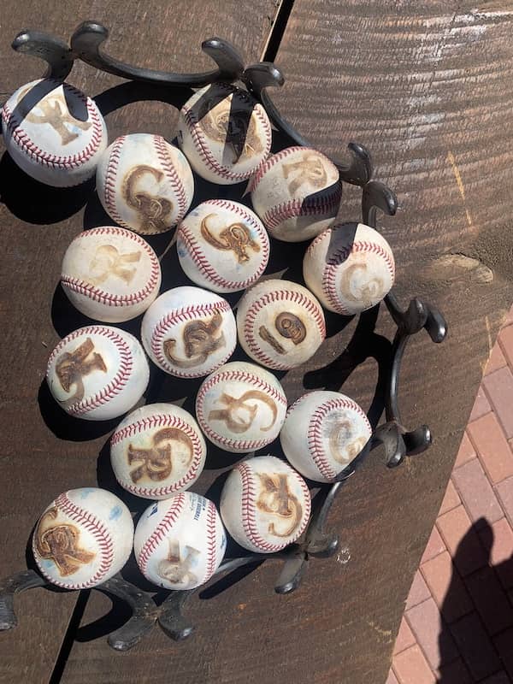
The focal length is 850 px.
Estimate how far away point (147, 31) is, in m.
0.686
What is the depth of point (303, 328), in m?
0.636
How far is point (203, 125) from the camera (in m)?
0.628
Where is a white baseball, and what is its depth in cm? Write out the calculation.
Position in the image: (97, 373)
Edges: (47, 381), (147, 363)
Size in pixels = sqrt((147 - 47)^2 + (381 - 363)^2) = 102 px
Real size: about 7.4 cm
Depth = focal length * real size / size in pixels = 850 * 7.4 / 102 = 61.7 cm
